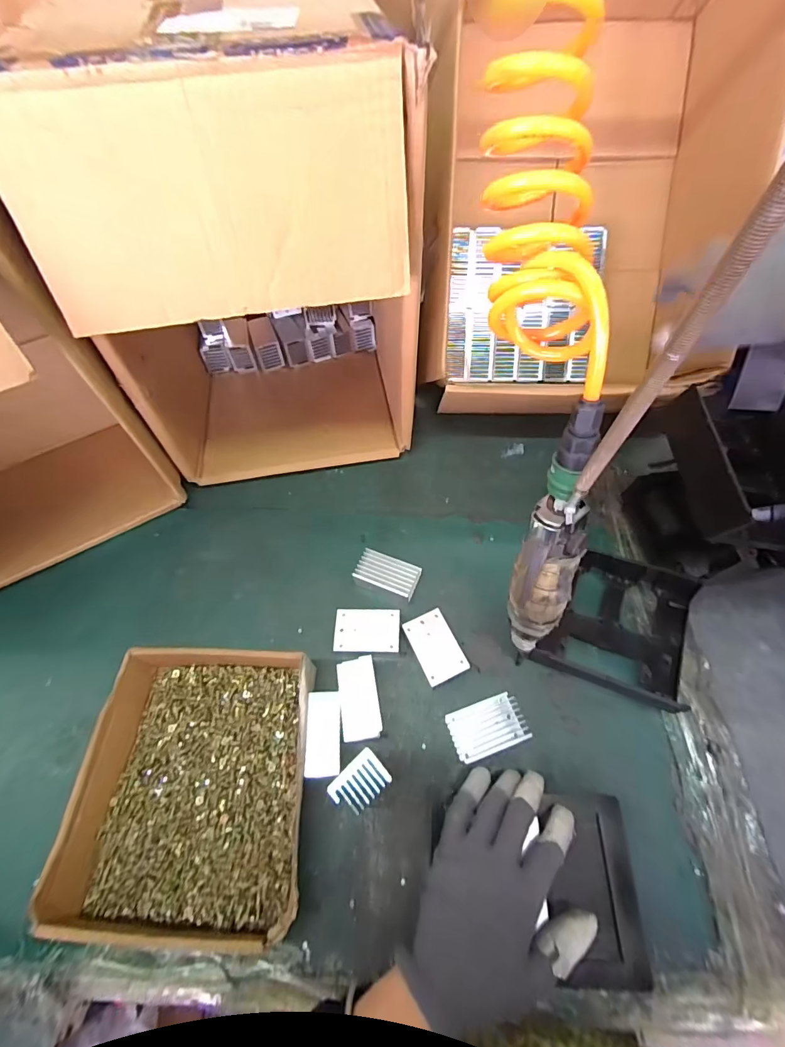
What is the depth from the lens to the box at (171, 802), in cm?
37.4
